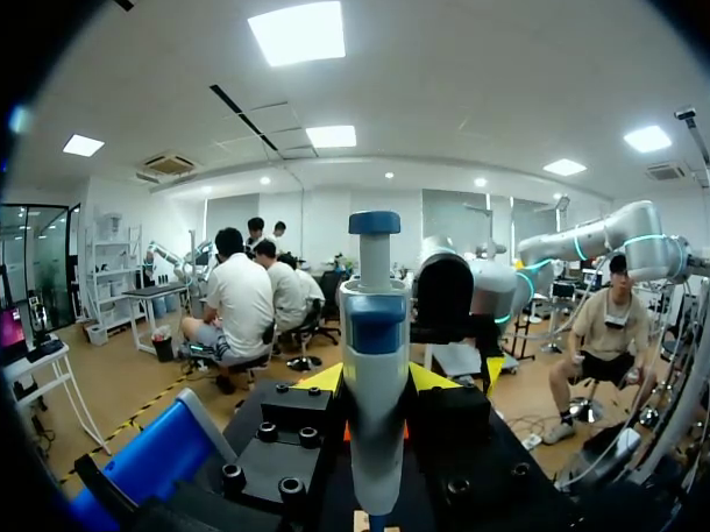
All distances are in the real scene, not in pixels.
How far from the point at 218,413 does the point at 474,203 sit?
19.942 ft

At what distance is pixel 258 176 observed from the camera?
4062mm

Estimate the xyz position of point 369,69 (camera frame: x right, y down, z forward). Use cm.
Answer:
(8.0, -158.8, 152.4)

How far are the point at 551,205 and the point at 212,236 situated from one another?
8.581 meters

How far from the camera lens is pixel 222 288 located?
1375mm

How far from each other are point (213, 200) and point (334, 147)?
3986 mm

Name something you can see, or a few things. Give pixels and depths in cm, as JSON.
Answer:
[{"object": "pipette", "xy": [374, 390], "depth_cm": 7.4}]

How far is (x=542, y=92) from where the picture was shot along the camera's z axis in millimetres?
1297

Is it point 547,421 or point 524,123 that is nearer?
point 547,421

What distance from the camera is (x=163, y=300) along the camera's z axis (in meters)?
3.760

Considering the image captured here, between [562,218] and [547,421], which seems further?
[562,218]

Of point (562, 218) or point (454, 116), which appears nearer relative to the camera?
point (454, 116)

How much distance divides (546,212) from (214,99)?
290.95 inches

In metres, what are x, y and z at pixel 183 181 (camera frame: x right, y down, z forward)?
(-3.231, -1.588, 3.601)

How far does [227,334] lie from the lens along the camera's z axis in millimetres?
1362

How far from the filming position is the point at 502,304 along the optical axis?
0.399 m

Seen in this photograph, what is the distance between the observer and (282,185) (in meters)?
4.854

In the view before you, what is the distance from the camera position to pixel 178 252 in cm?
470.5
